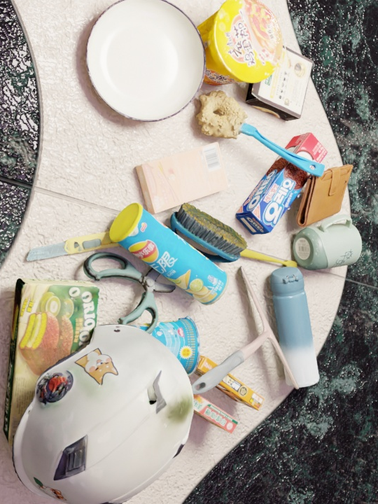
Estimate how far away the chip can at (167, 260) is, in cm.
104.4
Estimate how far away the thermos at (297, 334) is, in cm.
119.4
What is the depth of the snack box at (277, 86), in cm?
115.9
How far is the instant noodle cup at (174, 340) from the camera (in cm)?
104.2
